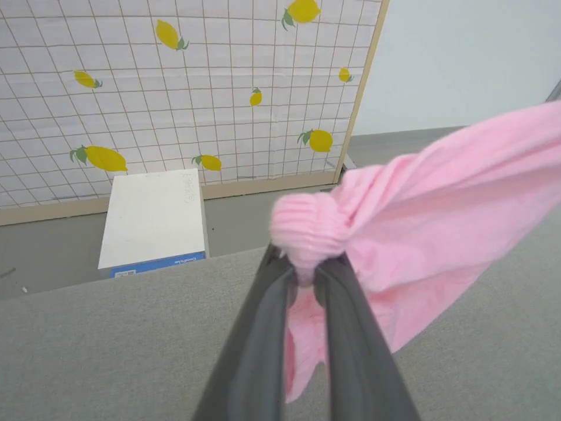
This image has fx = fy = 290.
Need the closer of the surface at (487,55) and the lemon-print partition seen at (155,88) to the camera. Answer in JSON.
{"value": "lemon-print partition seen at (155,88)"}
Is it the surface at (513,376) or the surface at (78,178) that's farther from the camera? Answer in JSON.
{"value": "surface at (78,178)"}
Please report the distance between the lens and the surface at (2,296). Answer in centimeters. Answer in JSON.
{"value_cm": 70.4}
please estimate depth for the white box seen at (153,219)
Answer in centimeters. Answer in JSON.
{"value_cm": 71.3}
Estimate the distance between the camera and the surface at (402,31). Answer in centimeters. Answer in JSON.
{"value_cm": 85.4}
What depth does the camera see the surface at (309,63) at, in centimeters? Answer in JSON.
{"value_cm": 67.9}
